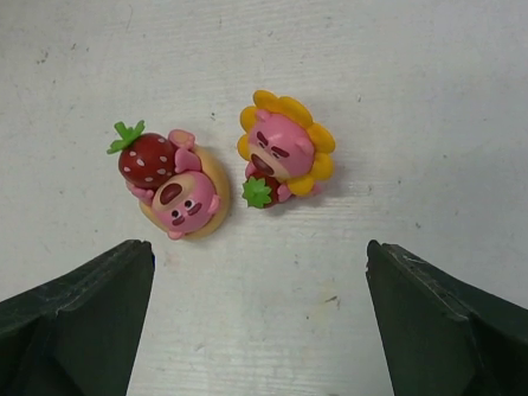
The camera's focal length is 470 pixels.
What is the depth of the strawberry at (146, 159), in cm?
24.3
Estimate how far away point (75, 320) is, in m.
0.090
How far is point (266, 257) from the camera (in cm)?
26.9
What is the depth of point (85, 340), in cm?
9.6
